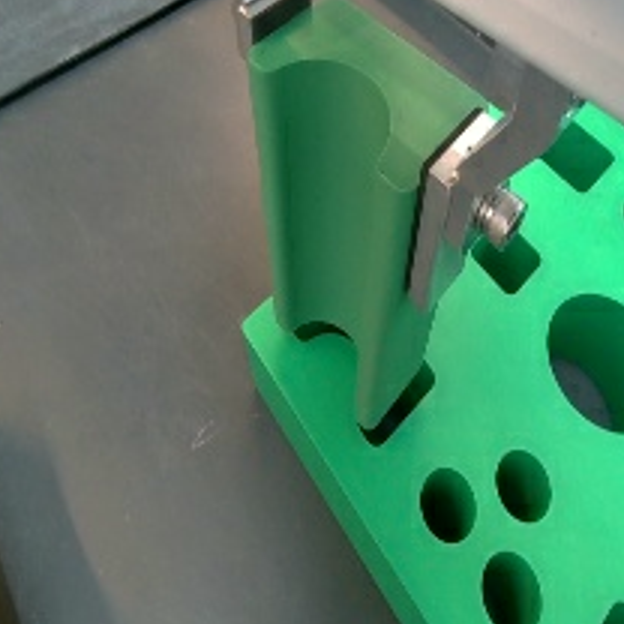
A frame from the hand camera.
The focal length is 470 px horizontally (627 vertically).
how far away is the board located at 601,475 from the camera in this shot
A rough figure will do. The camera is 0.19 m from the board located at 601,475.
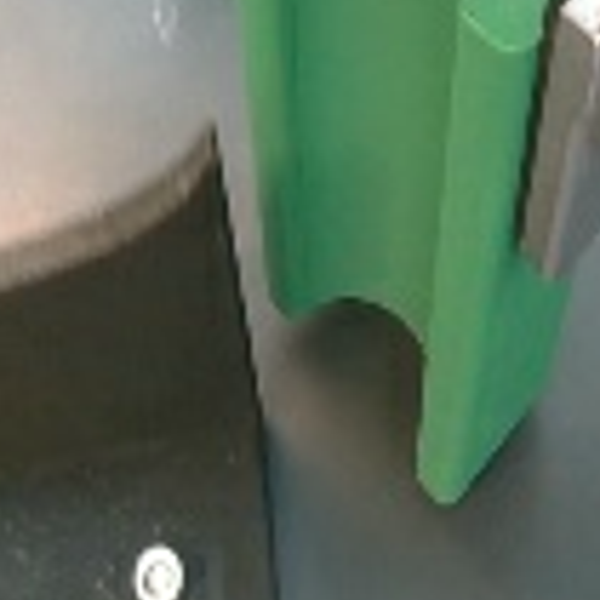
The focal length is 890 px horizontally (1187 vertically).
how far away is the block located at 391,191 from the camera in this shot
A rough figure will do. The camera is 0.18 m from the block located at 391,191.
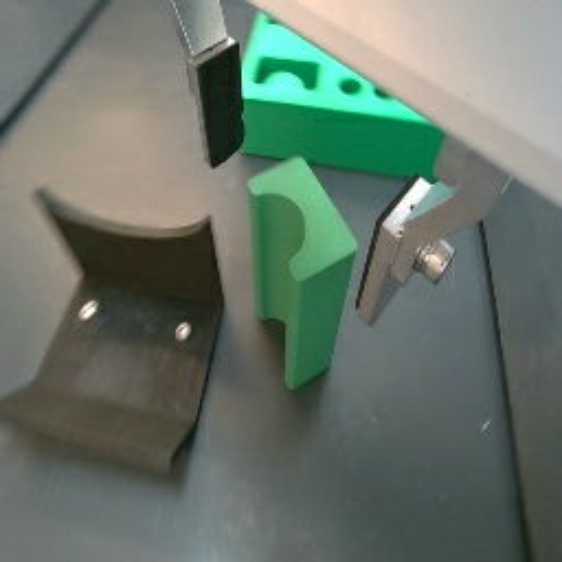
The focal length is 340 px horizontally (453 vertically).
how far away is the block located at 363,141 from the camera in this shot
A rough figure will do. The camera is 0.32 m from the block located at 363,141.
